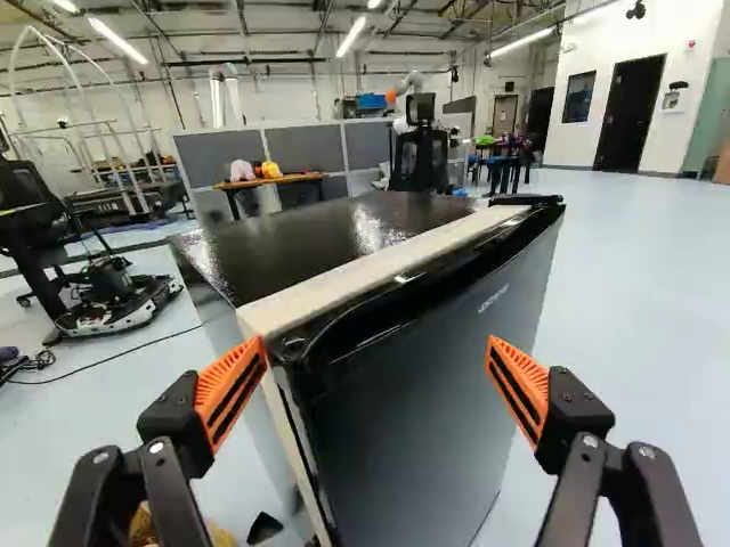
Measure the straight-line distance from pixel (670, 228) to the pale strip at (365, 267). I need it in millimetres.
approx 3619 mm
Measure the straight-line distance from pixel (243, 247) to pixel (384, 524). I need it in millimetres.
approx 327 mm
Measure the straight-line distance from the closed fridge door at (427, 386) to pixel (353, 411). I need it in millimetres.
approx 87 mm
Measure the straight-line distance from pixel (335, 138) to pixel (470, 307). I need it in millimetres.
approx 3194 mm
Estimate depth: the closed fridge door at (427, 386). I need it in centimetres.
The depth is 24.5 cm.
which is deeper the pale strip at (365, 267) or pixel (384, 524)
Pixel (384, 524) sits farther back.
